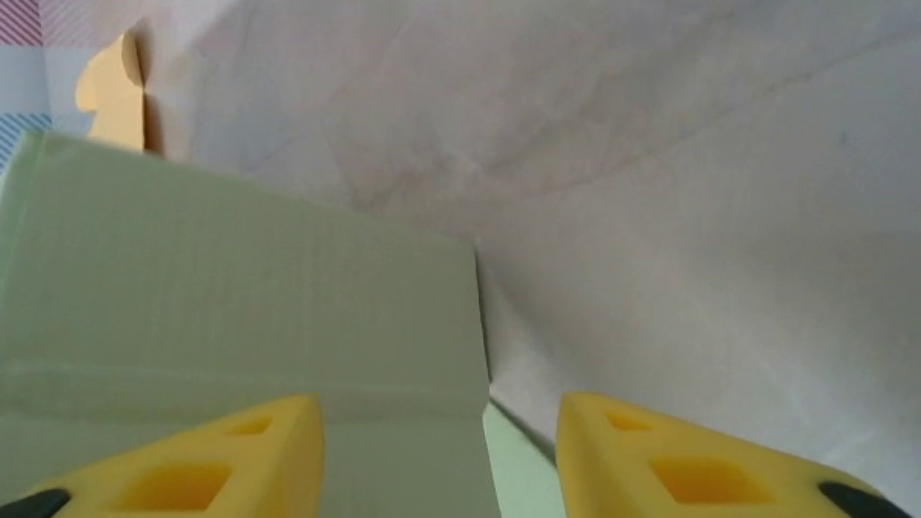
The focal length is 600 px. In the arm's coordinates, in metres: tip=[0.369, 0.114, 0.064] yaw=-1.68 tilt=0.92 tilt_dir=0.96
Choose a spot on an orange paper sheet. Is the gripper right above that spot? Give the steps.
Orange paper sheet: at (117, 91)
Where the gripper would land: (627, 348)
Gap right in the image ≈ -0.416 m
Gap up in the image ≈ 0.095 m
Image right, in the arm's axes = (cos(yaw), sin(yaw)) = (cos(-1.68), sin(-1.68)) = (-0.109, -0.994)
Image up, in the arm's axes = (-sin(yaw), cos(yaw)) = (0.994, -0.109)
Move = gap right × image right + gap up × image up = -0.416 × (-0.109, -0.994) + 0.095 × (0.994, -0.109) = (0.140, 0.403) m
Target = tip + move = (0.369, 0.114) + (0.140, 0.403) = (0.509, 0.517) m
Distance to move = √(0.140² + 0.403²) = 0.427 m
Lined up (within 0.02 m)? 0.427 ≥ 0.02, so no
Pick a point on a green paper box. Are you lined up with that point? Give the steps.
Green paper box: at (239, 306)
Where the gripper would land: (627, 348)
Gap right in the image ≈ -0.042 m
Gap up in the image ≈ 0.014 m
Image right, in the arm's axes = (cos(yaw), sin(yaw)) = (cos(-1.68), sin(-1.68)) = (-0.109, -0.994)
Image up, in the arm's axes = (-sin(yaw), cos(yaw)) = (0.994, -0.109)
Move = gap right × image right + gap up × image up = -0.042 × (-0.109, -0.994) + 0.014 × (0.994, -0.109) = (0.018, 0.040) m
Target = tip + move = (0.369, 0.114) + (0.018, 0.040) = (0.387, 0.154) m
Distance to move = √(0.018² + 0.040²) = 0.044 m
Lined up (within 0.02 m)? 0.044 ≥ 0.02, so no
